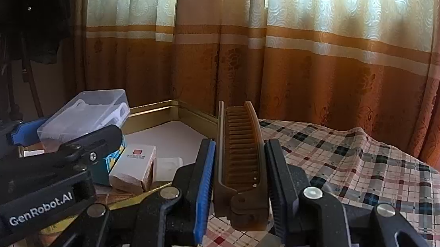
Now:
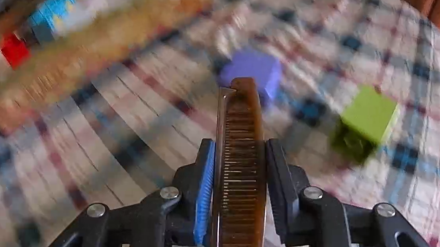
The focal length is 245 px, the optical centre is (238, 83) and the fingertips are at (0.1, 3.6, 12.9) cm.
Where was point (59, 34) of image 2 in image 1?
[114, 175]
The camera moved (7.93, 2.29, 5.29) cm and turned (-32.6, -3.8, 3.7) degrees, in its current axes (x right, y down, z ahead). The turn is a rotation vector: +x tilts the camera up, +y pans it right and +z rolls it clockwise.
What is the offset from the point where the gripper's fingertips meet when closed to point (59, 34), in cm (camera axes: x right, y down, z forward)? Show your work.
In image 1: (114, 175)
Lens distortion: too large to triangulate
Depth by eye: about 20.2 cm
Right of the camera: about -18.6 cm
Down from the camera: about -5.1 cm
From the fingertips = (right, down, depth) - fingertips = (-18.6, -5.1, 20.2) - (0.1, 3.6, 12.9) = (-18.7, -8.7, 7.3) cm
Is that point where the fingertips would close? no
